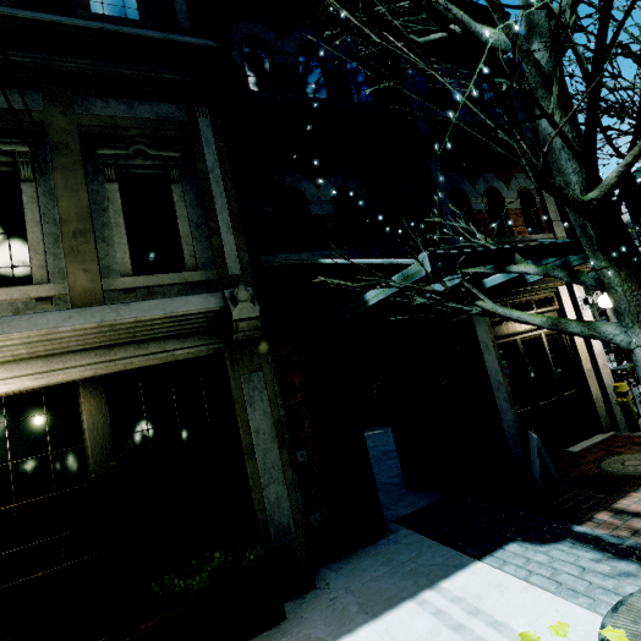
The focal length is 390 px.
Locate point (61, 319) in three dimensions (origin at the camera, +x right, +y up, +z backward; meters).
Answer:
(-2.69, 0.01, -4.24)

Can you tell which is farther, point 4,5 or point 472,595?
point 4,5

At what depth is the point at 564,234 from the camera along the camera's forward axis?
8353 millimetres

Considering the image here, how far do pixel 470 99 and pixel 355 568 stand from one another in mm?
9288

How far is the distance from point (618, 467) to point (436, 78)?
26.5 ft

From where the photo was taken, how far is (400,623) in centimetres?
366

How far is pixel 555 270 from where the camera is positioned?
3.13 m

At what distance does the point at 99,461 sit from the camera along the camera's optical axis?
170 inches

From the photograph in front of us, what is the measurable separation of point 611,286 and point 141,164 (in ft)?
17.6

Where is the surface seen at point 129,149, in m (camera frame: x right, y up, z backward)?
(-2.43, 2.18, -5.15)

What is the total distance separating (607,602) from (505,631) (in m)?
0.91

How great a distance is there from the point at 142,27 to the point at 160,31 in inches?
9.3

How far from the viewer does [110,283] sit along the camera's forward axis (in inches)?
187

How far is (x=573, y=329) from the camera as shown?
279 centimetres

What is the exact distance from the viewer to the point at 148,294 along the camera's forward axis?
195 inches

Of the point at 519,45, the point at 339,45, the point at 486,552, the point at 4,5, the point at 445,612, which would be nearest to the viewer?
the point at 519,45

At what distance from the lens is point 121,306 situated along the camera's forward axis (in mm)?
4521

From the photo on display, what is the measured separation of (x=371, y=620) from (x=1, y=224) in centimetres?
576

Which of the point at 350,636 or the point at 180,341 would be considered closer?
the point at 350,636

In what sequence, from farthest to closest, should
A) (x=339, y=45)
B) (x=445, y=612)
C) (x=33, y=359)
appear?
(x=339, y=45) > (x=33, y=359) > (x=445, y=612)

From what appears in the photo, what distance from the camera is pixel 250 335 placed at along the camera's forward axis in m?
4.87

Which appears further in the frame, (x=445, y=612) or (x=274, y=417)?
(x=274, y=417)

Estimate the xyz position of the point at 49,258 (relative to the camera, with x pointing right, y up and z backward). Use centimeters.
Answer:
(-309, 71, -467)
